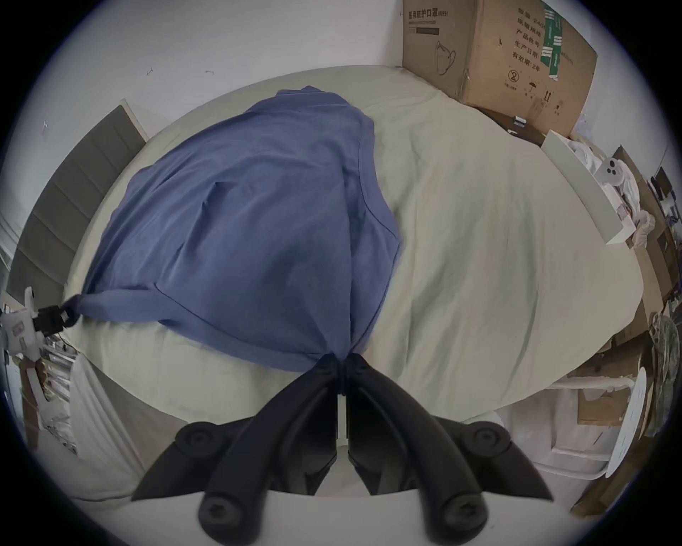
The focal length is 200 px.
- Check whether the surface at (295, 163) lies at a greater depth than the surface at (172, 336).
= yes
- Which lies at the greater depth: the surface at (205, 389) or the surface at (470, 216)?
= surface at (470, 216)
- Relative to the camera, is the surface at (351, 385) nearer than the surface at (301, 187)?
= yes
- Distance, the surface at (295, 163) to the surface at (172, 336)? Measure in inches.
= 9
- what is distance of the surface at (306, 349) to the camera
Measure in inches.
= 5
